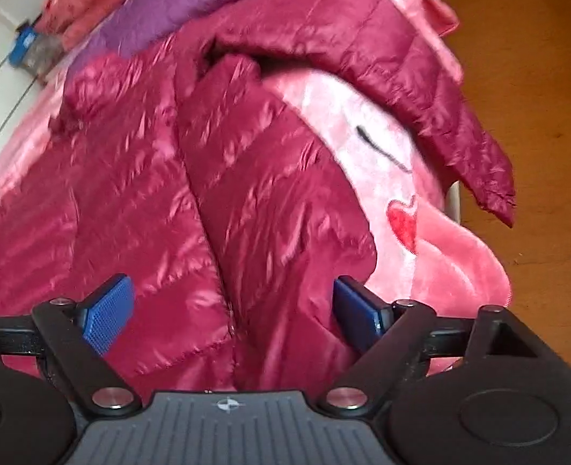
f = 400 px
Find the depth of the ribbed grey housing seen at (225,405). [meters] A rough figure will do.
0.06 meters
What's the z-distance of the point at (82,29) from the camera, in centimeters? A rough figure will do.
152 centimeters
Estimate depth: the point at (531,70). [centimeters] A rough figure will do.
75 centimeters
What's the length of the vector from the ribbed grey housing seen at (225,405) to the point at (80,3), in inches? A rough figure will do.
73 inches
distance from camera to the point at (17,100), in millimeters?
2267 millimeters
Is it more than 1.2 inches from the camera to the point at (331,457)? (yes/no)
Yes
